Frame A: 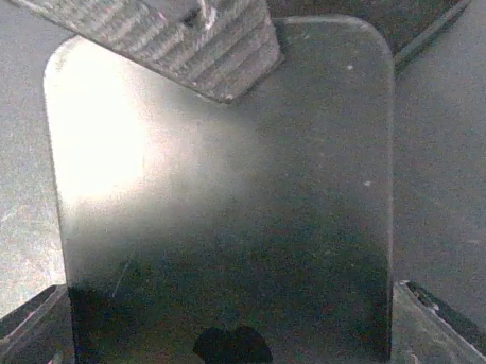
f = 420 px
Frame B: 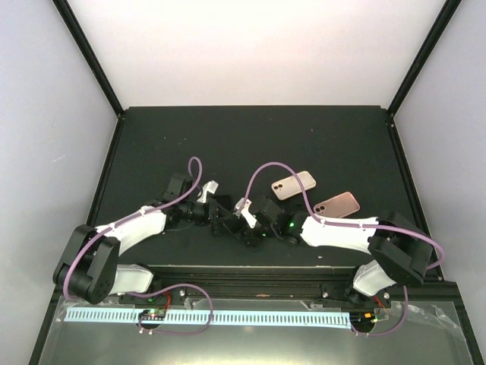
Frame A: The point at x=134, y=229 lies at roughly 91 mm from the camera.
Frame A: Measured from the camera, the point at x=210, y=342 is 95 mm away.
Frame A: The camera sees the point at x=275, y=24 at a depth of 85 mm.
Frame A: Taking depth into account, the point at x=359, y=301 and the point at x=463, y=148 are 98 mm apart.
